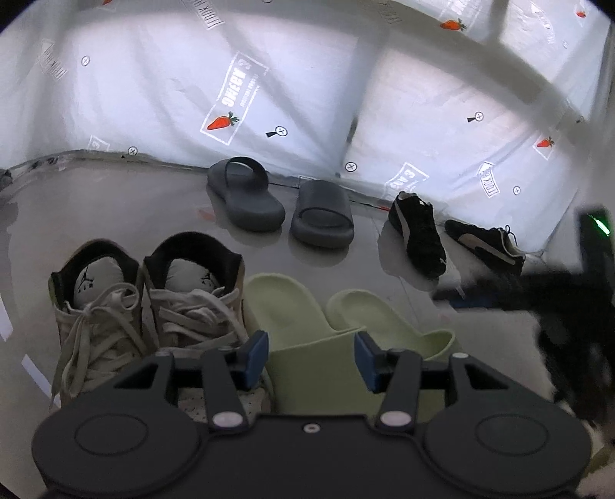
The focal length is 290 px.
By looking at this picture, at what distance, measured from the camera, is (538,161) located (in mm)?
634

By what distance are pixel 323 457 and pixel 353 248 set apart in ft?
1.584

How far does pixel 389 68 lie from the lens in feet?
1.674

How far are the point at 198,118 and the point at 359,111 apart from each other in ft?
1.220

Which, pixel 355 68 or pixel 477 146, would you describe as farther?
pixel 477 146

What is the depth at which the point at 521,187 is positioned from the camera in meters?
0.693

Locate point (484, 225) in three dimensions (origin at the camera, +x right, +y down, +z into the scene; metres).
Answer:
(0.547, -0.132, 0.784)

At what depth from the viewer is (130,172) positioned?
56.1cm

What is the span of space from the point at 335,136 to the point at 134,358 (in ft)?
1.992

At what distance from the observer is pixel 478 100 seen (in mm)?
544

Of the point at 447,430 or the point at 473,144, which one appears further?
the point at 473,144

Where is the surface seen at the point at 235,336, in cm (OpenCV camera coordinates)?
(-5.8, 5.3, 20.8)

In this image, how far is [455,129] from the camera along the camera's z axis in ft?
1.968

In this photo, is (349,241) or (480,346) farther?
(349,241)

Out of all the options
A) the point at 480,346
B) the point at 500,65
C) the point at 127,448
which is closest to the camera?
the point at 127,448

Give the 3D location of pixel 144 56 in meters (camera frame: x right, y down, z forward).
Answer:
(-0.386, -0.487, 0.438)

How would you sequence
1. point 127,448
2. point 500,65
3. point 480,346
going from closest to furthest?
point 127,448
point 480,346
point 500,65

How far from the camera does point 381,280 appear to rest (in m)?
0.466

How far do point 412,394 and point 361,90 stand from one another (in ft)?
2.129

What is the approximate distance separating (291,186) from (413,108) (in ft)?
1.169

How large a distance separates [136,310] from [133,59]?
644 mm

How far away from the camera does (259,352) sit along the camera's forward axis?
0.113 m

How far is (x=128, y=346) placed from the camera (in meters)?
0.176
